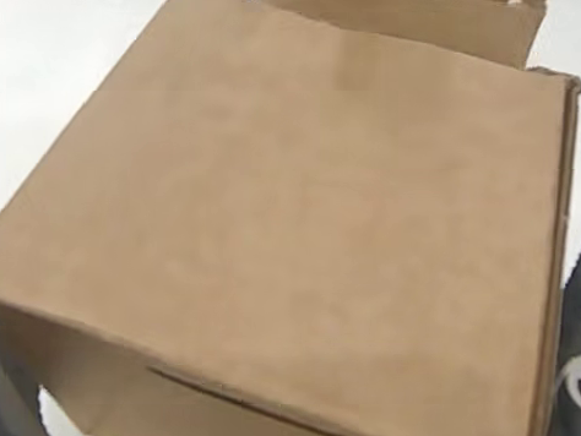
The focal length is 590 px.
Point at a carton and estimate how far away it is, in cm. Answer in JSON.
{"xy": [322, 202], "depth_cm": 9.5}
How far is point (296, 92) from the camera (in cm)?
10.8
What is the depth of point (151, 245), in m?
0.090
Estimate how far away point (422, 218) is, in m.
0.094
